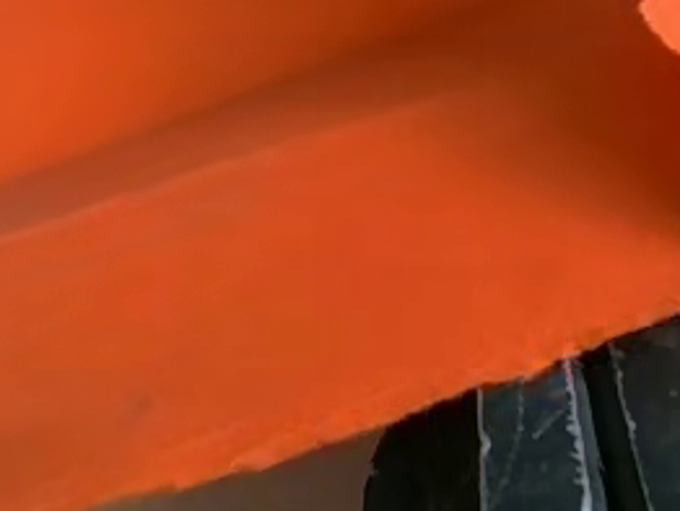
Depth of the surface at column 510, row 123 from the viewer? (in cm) Somewhere near 9.3 cm.
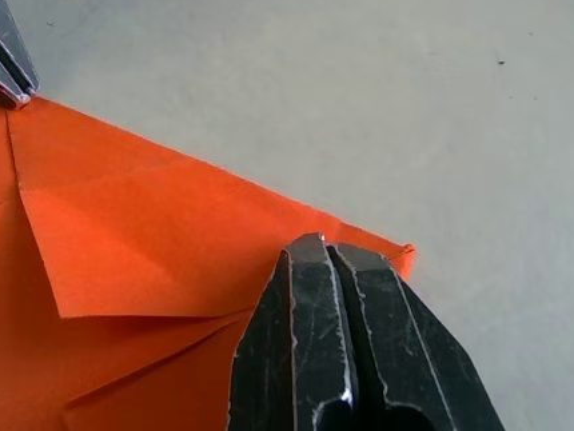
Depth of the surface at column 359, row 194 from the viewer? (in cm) Somewhere near 12.1 cm.
